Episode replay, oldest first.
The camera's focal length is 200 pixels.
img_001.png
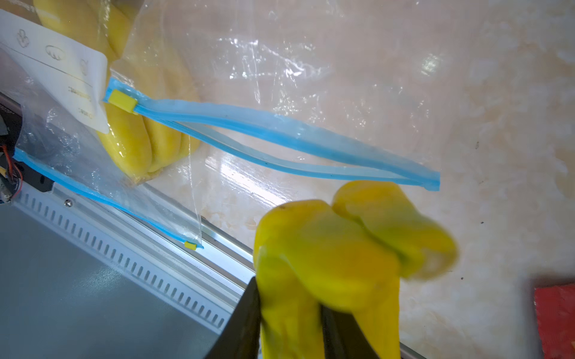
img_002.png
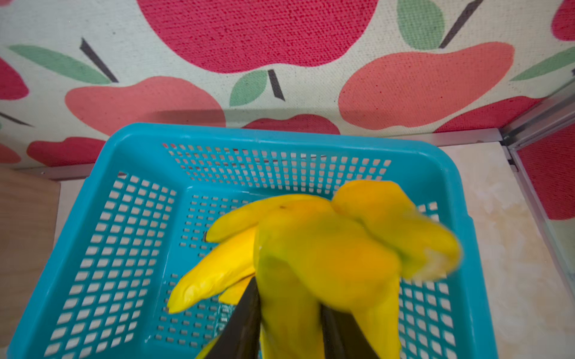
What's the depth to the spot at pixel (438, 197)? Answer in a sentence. Seen from the camera, the spot at pixel (438, 197) lies at a depth of 19.3 cm.
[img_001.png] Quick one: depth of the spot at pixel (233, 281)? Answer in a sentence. Looking through the camera, the spot at pixel (233, 281) is about 26.0 cm away.
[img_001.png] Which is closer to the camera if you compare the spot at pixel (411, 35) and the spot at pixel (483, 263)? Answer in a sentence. Looking at the spot at pixel (411, 35) and the spot at pixel (483, 263), what sits nearer the lens is the spot at pixel (411, 35).
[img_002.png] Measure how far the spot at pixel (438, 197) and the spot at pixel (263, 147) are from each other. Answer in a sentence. The direct distance between the spot at pixel (438, 197) and the spot at pixel (263, 147) works out to 17.5 cm.
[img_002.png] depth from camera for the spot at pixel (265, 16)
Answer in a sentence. Along the camera's viewing axis, the spot at pixel (265, 16) is 17.6 cm out.
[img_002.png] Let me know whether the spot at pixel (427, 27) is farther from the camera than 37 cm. no
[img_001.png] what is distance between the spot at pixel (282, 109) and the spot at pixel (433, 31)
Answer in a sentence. The distance separating the spot at pixel (282, 109) and the spot at pixel (433, 31) is roughly 15.6 cm.
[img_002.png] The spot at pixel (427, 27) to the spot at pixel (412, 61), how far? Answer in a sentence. From the spot at pixel (427, 27) to the spot at pixel (412, 61) it is 3.3 cm.
